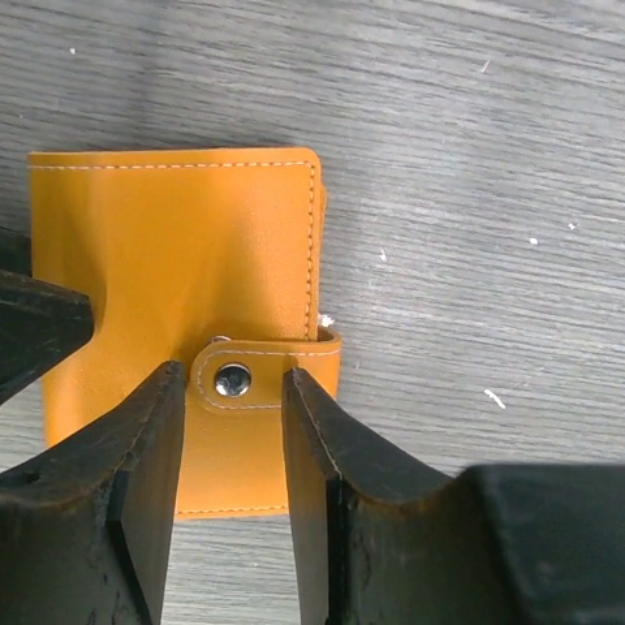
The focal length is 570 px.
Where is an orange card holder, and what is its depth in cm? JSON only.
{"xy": [176, 231], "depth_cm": 14.0}
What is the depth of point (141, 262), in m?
0.142
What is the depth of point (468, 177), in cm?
15.7
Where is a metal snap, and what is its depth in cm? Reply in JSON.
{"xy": [233, 374], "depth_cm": 14.7}
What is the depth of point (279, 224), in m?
0.142
